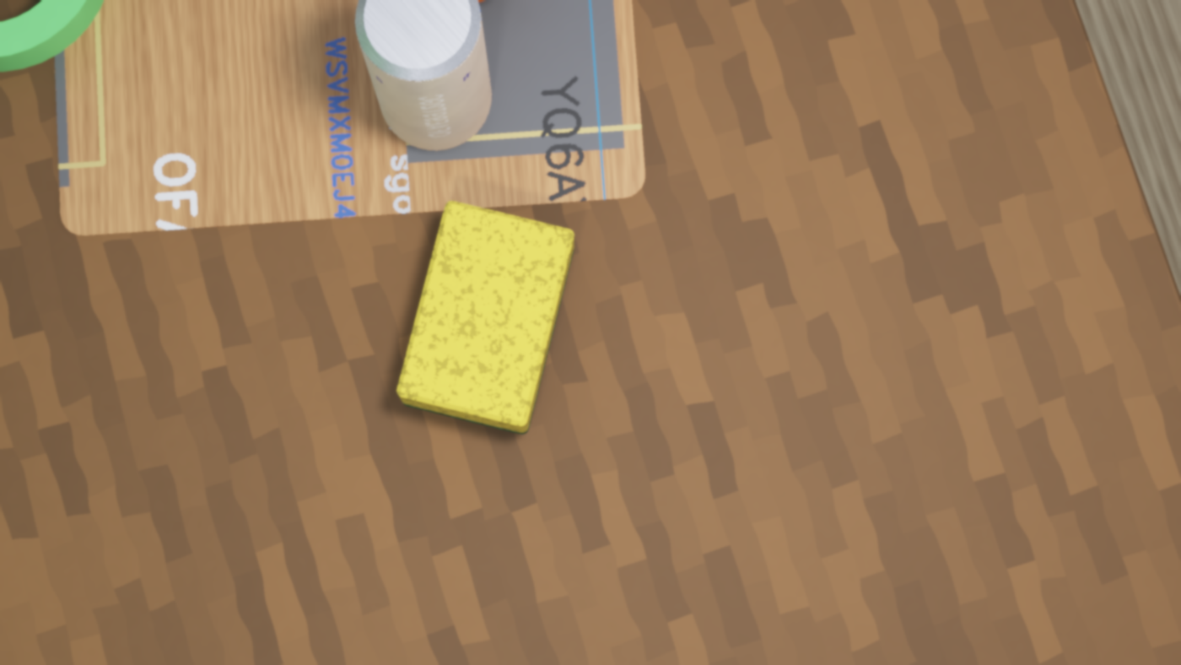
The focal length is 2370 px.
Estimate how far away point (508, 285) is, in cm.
108.0
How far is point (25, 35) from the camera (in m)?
1.11
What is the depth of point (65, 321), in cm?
111.3
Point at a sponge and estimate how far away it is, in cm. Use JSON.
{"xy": [486, 317], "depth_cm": 107.7}
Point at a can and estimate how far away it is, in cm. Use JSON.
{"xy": [427, 67], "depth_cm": 99.4}
